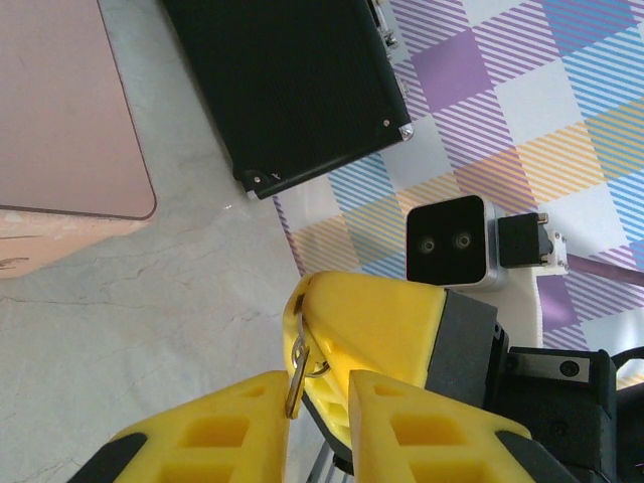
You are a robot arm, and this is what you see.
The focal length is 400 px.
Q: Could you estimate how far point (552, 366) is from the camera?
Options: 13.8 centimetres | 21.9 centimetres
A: 13.8 centimetres
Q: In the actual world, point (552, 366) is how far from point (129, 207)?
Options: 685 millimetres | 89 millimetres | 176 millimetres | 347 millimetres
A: 176 millimetres
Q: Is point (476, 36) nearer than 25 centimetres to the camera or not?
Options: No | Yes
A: No
